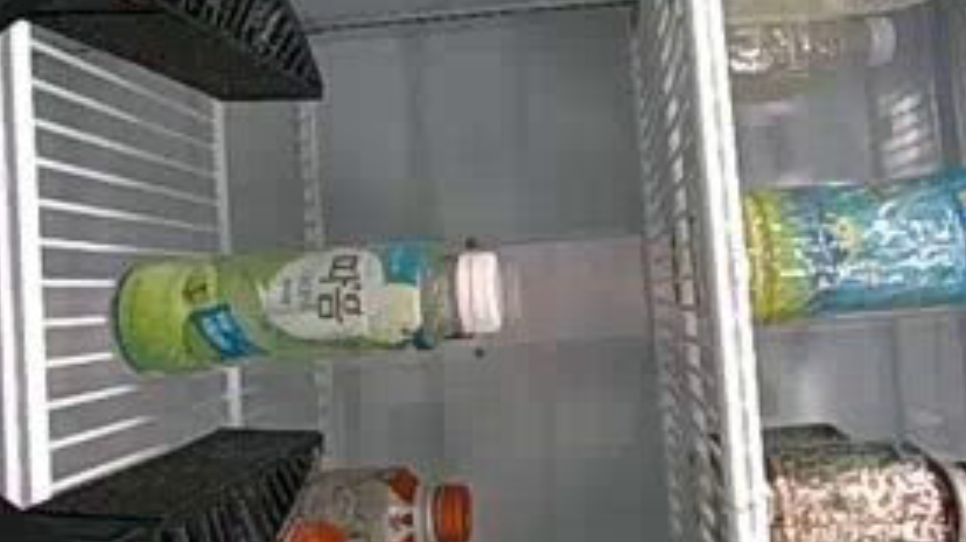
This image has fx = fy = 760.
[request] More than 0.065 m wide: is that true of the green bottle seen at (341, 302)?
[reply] no
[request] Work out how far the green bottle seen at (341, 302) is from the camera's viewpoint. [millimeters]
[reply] 348
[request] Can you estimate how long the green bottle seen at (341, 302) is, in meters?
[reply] 0.181
